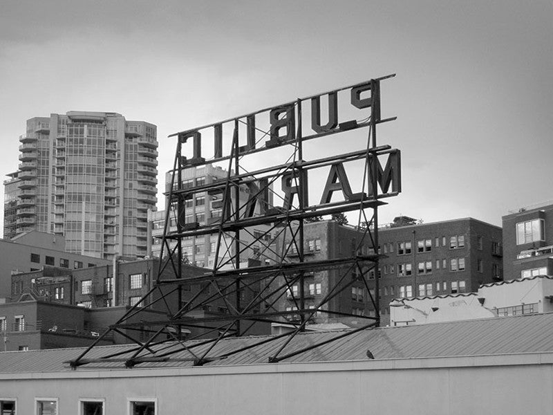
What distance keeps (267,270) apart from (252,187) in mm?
5954

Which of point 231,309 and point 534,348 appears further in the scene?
point 231,309

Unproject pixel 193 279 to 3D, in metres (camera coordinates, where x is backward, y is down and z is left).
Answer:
(-53.62, 3.81, 4.40)

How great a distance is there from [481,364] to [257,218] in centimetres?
2040

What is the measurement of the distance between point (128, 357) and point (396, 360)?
20.2 m

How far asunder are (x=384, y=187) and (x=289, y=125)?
760 cm

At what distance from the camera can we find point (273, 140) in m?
55.2

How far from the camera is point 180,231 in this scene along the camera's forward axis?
5941 centimetres

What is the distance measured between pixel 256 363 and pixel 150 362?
31.0 feet

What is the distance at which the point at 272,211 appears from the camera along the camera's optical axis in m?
54.2

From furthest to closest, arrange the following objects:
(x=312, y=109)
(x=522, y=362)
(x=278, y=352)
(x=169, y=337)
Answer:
(x=169, y=337)
(x=312, y=109)
(x=278, y=352)
(x=522, y=362)

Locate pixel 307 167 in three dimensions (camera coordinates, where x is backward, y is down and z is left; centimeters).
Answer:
(-5312, -210, -162)

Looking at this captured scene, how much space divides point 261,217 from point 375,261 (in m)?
7.87

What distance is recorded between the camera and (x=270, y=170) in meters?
55.1

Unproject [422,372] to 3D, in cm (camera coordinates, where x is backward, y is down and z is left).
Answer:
(-3822, 626, -555)

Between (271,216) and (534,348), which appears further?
(271,216)

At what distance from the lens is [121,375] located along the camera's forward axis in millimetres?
50500

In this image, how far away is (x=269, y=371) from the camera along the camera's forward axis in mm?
44031

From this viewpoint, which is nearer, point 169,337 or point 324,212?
point 324,212

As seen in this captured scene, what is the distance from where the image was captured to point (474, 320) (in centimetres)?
4344

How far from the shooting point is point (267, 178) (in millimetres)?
55562

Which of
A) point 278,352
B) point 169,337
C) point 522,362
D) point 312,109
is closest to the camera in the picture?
point 522,362

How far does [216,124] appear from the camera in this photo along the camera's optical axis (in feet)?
191
